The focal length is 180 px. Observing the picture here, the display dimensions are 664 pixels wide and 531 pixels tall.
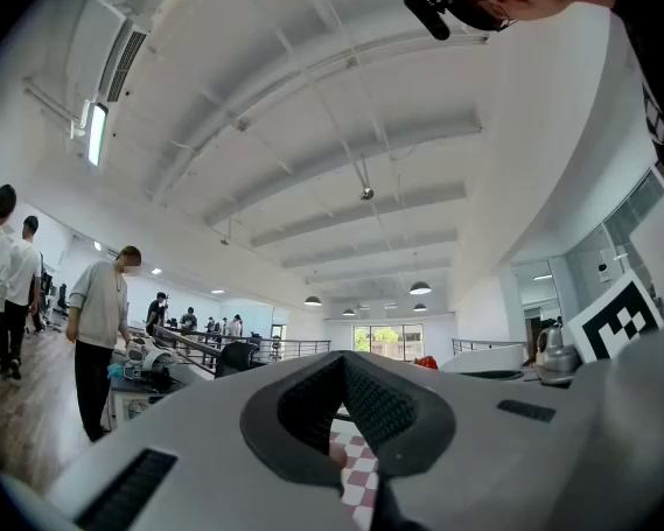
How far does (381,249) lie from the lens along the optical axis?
479.4 cm

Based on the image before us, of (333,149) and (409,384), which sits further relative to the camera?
(333,149)

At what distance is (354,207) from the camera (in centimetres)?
371.3

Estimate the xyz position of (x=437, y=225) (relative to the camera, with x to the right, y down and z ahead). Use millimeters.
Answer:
(2582, -988, 3877)

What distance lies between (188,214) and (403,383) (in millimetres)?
4981

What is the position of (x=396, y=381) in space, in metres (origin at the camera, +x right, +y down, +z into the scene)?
(0.028, 0.052, 0.067)

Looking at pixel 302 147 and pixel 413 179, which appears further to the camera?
pixel 413 179

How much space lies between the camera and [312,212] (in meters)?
3.937

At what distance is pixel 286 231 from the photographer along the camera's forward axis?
4.527m

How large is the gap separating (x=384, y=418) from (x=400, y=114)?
2.793m

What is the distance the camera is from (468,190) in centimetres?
279.8

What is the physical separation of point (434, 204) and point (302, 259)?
4.134m

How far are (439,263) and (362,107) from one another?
15.687 ft

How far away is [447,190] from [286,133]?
3104mm

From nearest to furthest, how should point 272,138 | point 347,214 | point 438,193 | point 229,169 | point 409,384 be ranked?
point 409,384 < point 272,138 < point 229,169 < point 438,193 < point 347,214

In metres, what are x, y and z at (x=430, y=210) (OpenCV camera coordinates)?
(2.120, -1.202, 3.417)

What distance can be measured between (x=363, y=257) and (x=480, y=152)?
149.95 inches

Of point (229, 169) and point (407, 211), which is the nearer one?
point (229, 169)

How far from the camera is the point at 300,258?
579.1 centimetres

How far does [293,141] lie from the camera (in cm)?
224.6

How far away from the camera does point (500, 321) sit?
2.479 m

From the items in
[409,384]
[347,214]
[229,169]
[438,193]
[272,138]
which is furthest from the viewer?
[347,214]

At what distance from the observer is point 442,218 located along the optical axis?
11.878 feet
